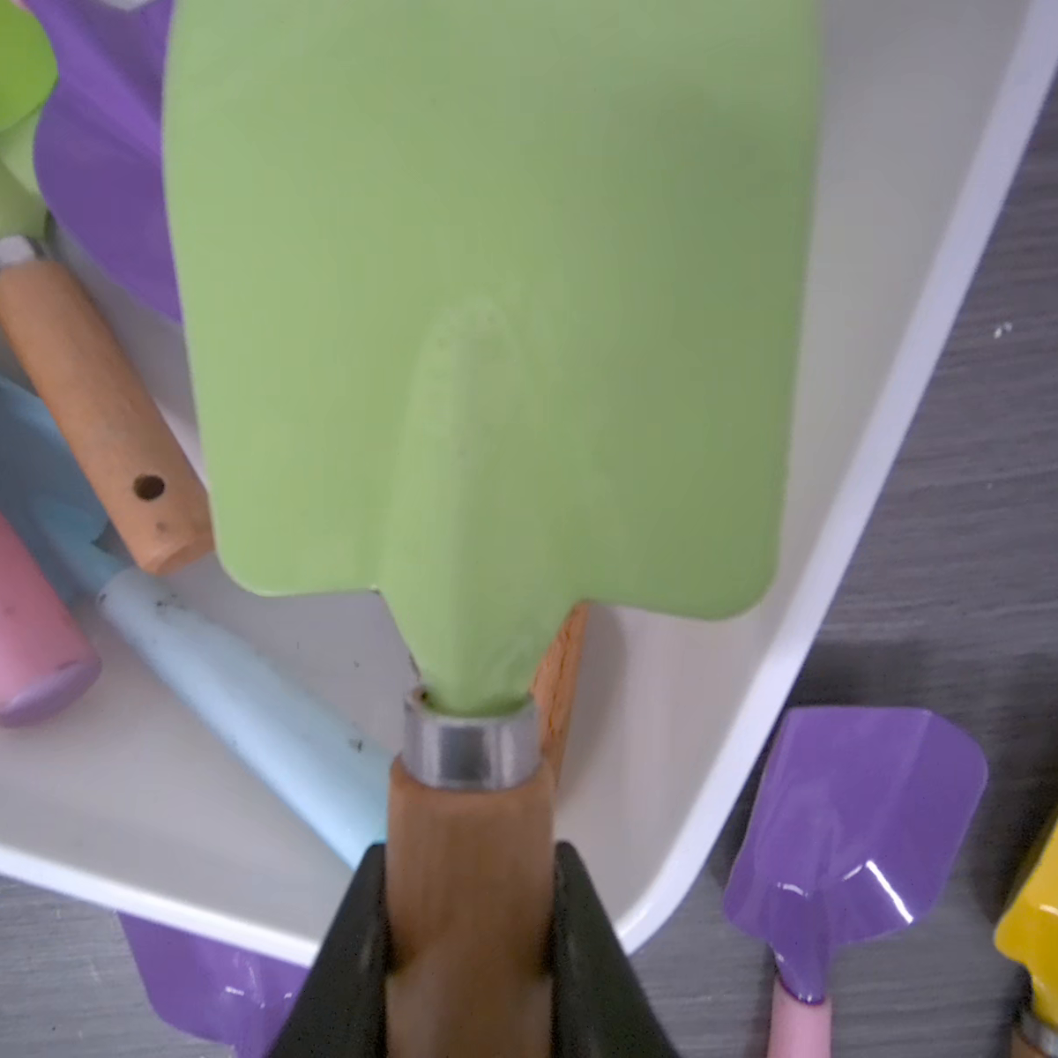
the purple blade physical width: 2.6 inches
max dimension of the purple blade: 3.9 inches
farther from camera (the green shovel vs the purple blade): The purple blade
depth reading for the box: 4.4 inches
